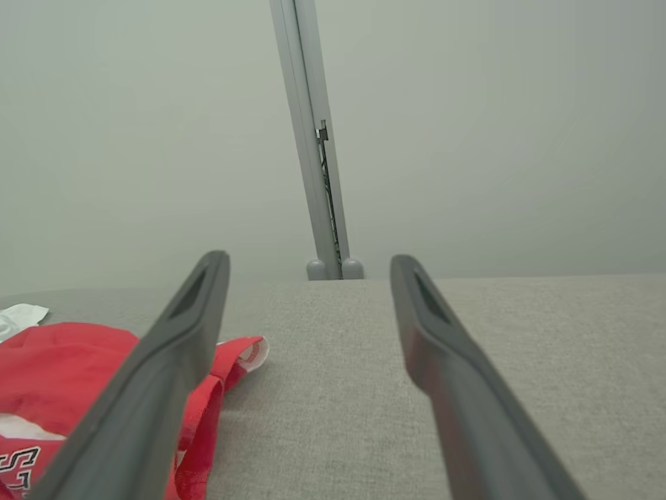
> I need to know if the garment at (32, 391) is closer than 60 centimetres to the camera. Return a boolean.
True
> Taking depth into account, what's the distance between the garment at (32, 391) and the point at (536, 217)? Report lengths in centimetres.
Approx. 68.5 centimetres
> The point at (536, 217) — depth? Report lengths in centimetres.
Approx. 67.5 centimetres
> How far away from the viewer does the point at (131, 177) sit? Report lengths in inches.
Approx. 31.9 inches
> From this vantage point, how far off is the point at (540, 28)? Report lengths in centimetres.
Approx. 56.1 centimetres
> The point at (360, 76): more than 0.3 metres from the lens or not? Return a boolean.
True
